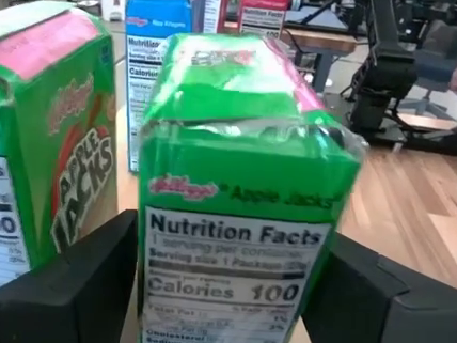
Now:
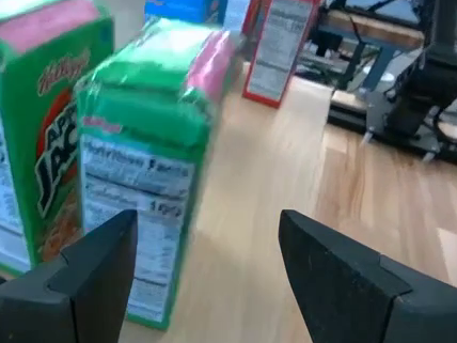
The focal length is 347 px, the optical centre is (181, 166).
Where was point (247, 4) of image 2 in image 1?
[216, 20]
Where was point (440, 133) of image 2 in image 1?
[402, 122]
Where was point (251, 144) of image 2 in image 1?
hidden
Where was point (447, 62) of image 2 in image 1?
[398, 56]
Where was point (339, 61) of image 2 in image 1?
hidden
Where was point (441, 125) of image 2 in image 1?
[400, 116]
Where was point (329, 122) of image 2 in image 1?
hidden
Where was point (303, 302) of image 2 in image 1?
on the gripper
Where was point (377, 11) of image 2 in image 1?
[309, 23]
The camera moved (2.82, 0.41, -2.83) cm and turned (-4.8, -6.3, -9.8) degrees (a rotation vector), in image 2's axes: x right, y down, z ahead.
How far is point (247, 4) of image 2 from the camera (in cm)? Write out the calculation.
In image 1: (216, 20)
Lens distortion: small
With the camera's turn undone = (216, 20) rotated by (4.8, 6.3, 9.8) degrees = (286, -7)
Parallax in x = 286 - 247 = 39 px
Pixels from centre = 286 - 181 = 105 px
Depth = (focal length * move right - pixels from centre * move ahead) / parallax = (347 * 2.82 - 105 * (-2.83)) / 39 = (978.54 - (-297.15)) / 39 = 1275.69 / 39 = 32.7 cm
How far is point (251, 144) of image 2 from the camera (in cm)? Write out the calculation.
In image 1: hidden, so can't triangulate
Estimated depth: about 30.5 cm
